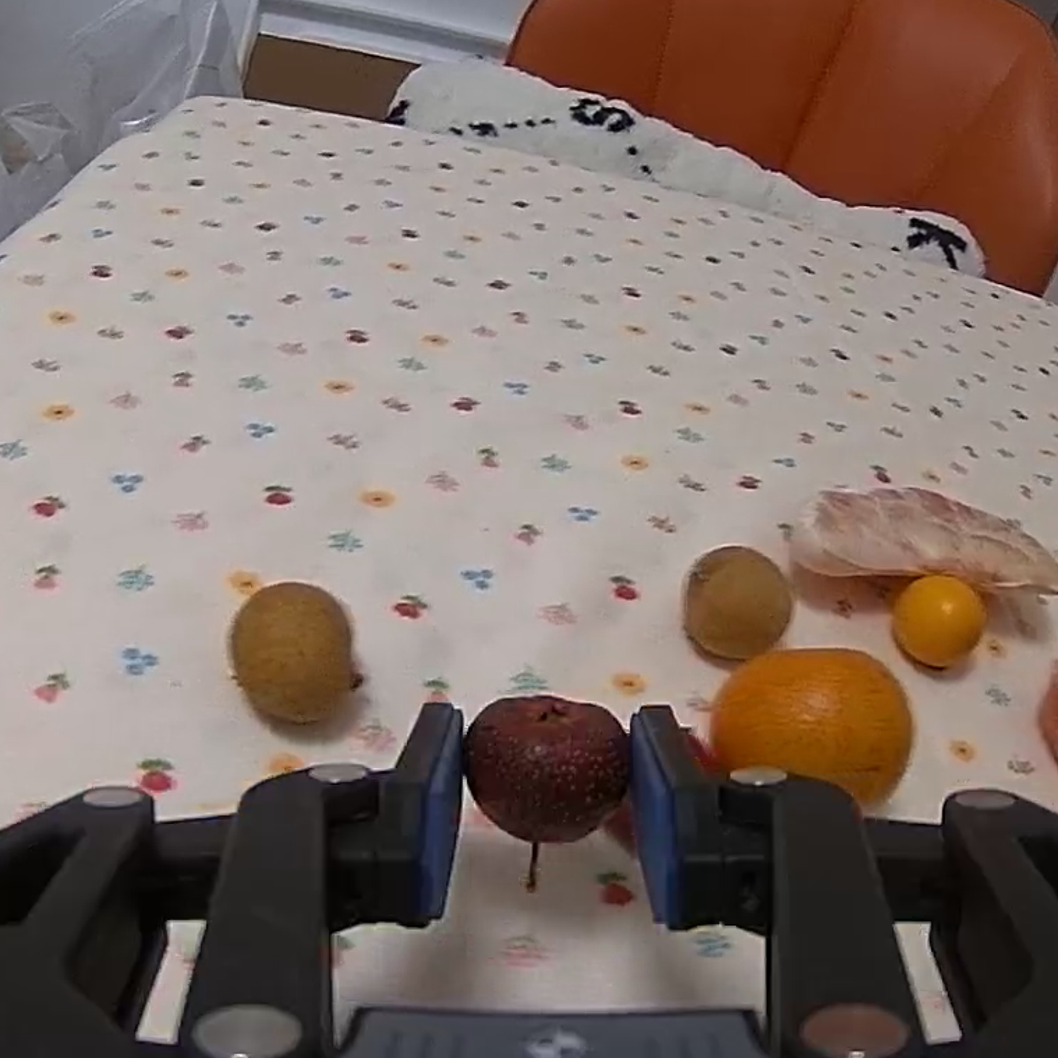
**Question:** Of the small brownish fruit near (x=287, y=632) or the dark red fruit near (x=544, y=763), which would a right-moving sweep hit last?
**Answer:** The dark red fruit

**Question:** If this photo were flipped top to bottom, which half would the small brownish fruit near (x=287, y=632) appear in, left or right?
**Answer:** Left

